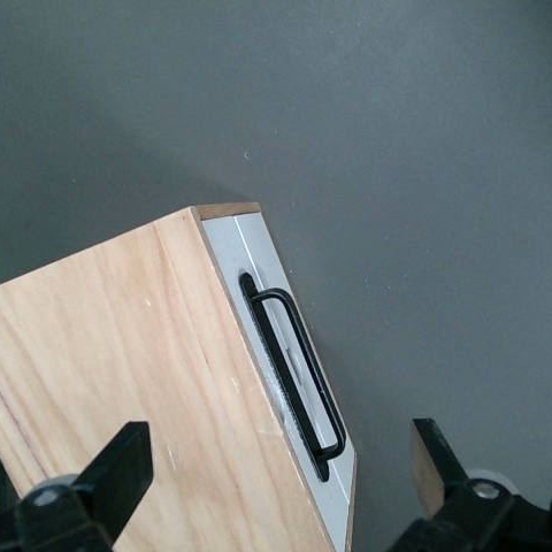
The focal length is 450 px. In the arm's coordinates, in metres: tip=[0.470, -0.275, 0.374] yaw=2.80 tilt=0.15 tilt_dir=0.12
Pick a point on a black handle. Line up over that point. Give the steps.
Black handle: at (321, 454)
Spot straight below the gripper: (345, 282)
Gap right in the picture ≈ -0.014 m
Gap up in the picture ≈ -0.134 m
Picture right, in the arm's axes = (cos(yaw), sin(yaw)) = (cos(2.80), sin(2.80)) = (-0.942, 0.335)
Picture up, in the arm's axes = (-sin(yaw), cos(yaw)) = (-0.335, -0.942)
Move = gap right × picture right + gap up × picture up = -0.014 × (-0.942, 0.335) + (-0.134) × (-0.335, -0.942) = (0.058, 0.122) m
New position = tip + move = (0.470, -0.275) + (0.058, 0.122) = (0.528, -0.153) m
Distance to move = √(0.058² + 0.122²) = 0.135 m
Lined up before moving (within 0.02 m)? 0.135 ≥ 0.02, so no
